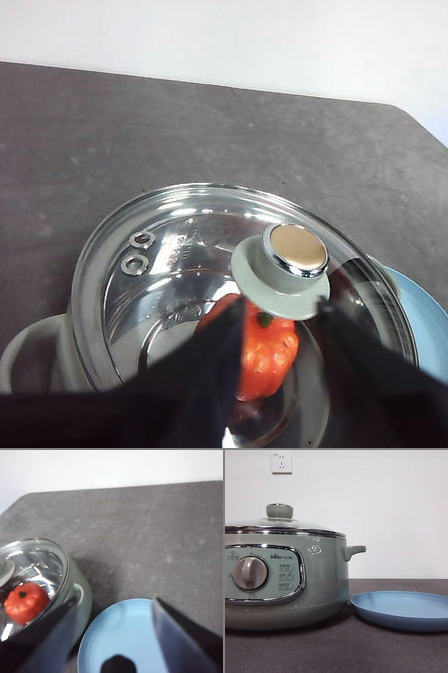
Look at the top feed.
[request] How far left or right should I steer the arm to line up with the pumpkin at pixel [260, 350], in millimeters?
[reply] left 16
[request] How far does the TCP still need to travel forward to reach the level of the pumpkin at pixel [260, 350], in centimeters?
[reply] 14.2
